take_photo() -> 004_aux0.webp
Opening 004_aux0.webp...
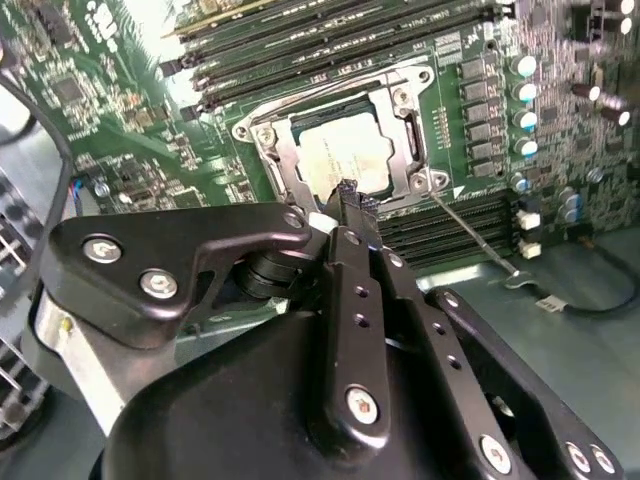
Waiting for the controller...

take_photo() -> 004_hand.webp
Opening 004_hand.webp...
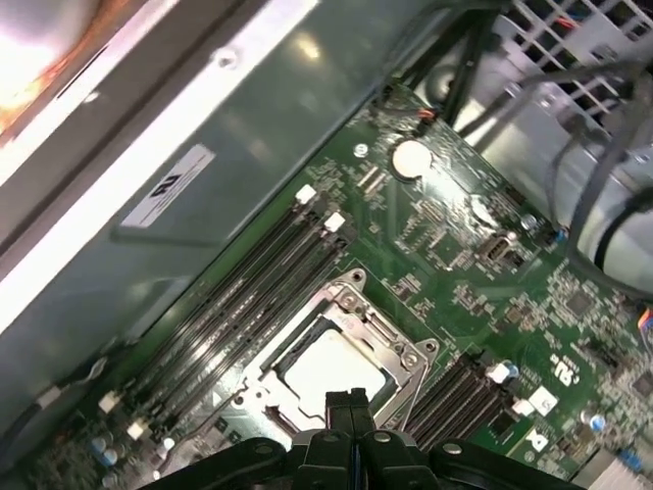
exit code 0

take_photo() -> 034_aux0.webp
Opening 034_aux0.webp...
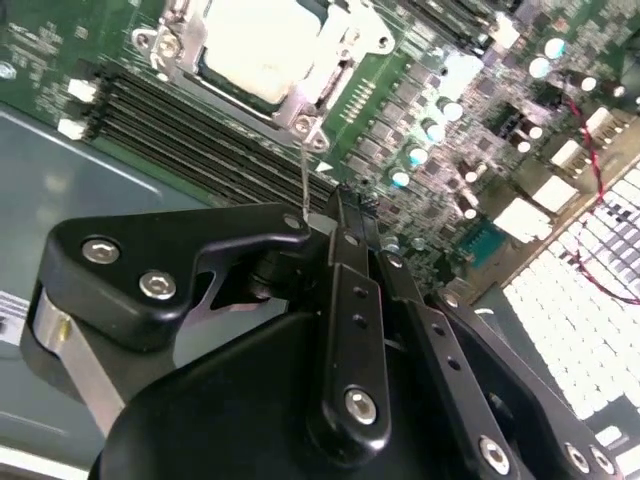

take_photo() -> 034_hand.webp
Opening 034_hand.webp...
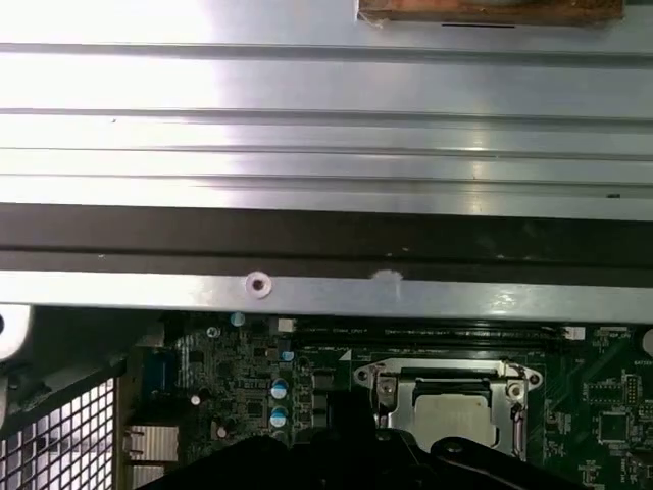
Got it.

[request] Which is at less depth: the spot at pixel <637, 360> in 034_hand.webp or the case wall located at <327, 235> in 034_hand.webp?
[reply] the case wall located at <327, 235> in 034_hand.webp
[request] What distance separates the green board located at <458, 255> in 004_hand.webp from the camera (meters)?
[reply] around 0.223 metres
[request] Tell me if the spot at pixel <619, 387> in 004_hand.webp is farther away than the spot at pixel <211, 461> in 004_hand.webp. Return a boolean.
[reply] true
